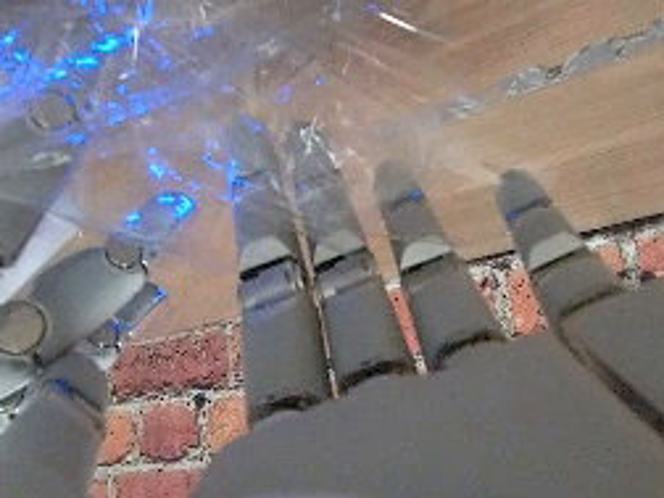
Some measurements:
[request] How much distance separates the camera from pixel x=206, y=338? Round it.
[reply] Roughly 66 cm.
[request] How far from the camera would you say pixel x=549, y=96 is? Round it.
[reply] About 26 cm.
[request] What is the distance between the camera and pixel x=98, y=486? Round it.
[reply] The depth is 71 cm.
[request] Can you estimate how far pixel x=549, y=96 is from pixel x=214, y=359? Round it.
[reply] 49 cm
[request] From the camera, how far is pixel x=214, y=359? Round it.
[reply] The depth is 65 cm.
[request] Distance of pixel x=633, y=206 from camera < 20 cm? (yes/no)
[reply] no
